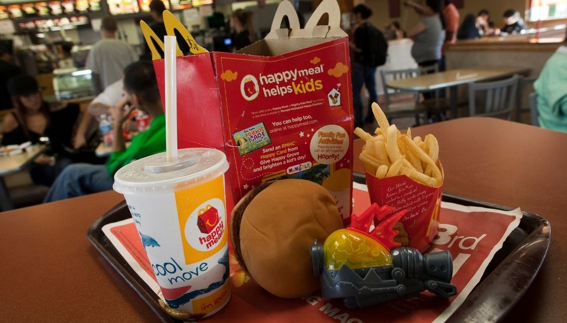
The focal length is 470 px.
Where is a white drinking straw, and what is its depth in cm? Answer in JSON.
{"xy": [170, 98], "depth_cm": 36.0}
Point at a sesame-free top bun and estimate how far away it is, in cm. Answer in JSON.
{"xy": [282, 235], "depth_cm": 37.6}
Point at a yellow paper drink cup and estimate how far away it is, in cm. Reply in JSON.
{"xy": [182, 226], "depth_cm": 35.2}
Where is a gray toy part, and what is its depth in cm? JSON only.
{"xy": [386, 278], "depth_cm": 34.3}
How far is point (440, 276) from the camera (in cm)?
34.8
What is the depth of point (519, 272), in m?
0.35
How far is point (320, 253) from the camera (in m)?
0.36
